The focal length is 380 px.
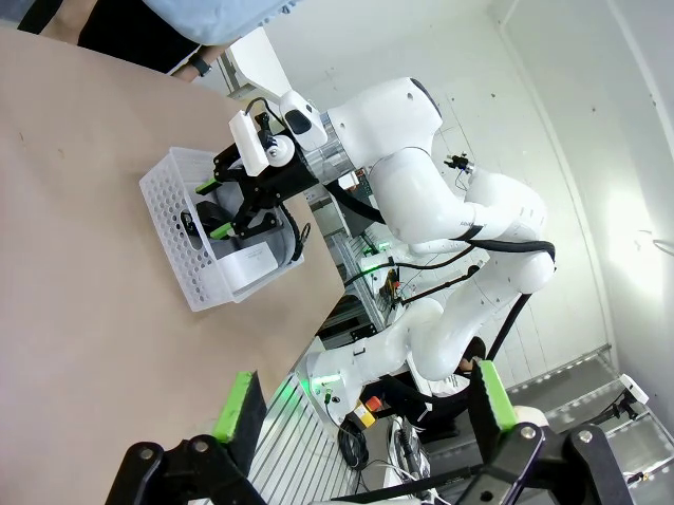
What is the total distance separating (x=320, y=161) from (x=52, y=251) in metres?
0.33

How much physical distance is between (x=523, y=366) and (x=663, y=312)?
5.027 ft

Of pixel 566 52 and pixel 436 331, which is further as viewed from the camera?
pixel 566 52

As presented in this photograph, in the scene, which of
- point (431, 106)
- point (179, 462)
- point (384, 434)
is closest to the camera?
point (179, 462)

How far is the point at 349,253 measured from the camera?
7.380 ft

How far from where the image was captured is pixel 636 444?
183.3 centimetres

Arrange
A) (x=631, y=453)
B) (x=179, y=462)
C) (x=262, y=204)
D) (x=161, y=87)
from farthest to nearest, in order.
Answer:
1. (x=631, y=453)
2. (x=161, y=87)
3. (x=262, y=204)
4. (x=179, y=462)

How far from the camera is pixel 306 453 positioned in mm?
817

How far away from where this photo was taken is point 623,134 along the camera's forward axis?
204.1cm

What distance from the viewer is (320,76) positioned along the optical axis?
11.008 feet

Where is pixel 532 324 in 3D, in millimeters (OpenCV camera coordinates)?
(1863, 682, 3274)

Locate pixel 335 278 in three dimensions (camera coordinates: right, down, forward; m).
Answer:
(-0.005, 0.075, 1.113)

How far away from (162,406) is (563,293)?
364.7 cm

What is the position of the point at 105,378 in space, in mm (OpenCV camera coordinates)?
(-224, 121, 308)

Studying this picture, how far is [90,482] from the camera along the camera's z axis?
0.24 metres

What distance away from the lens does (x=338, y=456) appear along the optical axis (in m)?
0.95

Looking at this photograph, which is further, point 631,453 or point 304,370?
point 631,453

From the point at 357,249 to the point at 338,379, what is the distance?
1467 millimetres

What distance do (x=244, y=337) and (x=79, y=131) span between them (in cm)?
37.9

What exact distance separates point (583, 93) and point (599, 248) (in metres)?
1.41

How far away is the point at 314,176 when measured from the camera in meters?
0.48

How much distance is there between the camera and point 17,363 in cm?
22.5

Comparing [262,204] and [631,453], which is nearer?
[262,204]
